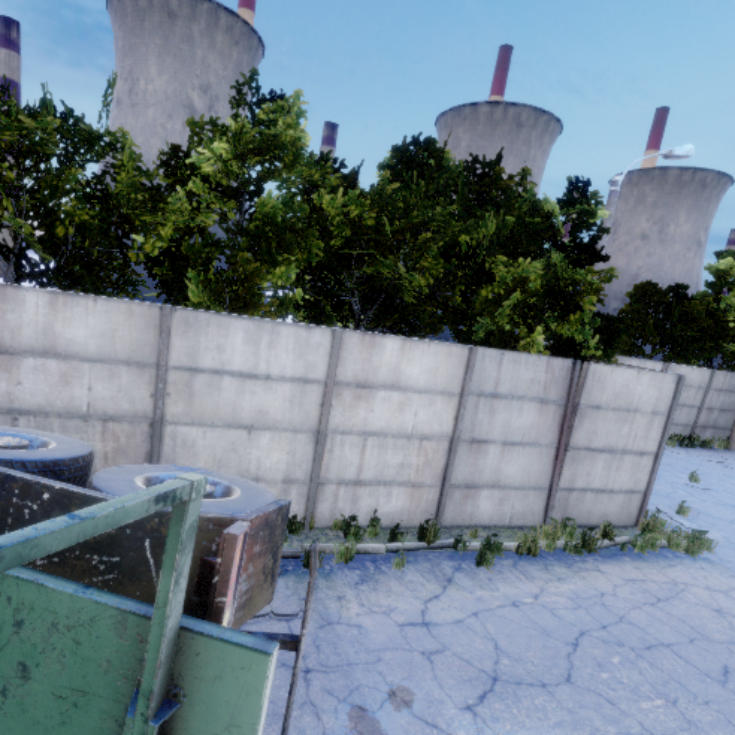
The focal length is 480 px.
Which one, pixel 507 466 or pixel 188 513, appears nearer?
pixel 188 513

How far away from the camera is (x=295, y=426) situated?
26.9 ft

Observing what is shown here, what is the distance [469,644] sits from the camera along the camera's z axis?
20.8ft

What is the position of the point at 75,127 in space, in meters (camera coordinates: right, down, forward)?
(-5.72, -4.65, 9.15)

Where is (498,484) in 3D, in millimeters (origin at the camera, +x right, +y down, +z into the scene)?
(2705, 2492, 10190)

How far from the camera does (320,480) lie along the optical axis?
8586mm

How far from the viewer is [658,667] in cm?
665

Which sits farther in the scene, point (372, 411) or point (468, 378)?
point (468, 378)

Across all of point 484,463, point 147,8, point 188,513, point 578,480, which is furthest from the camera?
point 147,8

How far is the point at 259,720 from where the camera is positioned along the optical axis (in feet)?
6.55

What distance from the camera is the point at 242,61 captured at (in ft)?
255

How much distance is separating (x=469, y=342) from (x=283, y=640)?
1177cm

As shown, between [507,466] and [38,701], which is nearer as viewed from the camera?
[38,701]

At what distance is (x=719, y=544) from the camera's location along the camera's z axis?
11739mm

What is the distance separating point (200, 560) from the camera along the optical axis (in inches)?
98.7

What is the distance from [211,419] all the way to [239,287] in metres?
2.22

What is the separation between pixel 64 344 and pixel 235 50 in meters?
86.1

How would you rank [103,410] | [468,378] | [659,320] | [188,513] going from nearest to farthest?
[188,513] < [103,410] < [468,378] < [659,320]

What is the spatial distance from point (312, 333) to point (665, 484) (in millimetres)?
14161

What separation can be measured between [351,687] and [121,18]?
9391 centimetres

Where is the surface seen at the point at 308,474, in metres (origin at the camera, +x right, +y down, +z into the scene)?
(-1.09, 1.94, 8.46)

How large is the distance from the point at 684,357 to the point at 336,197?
76.7 feet

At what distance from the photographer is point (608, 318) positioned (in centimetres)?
1354
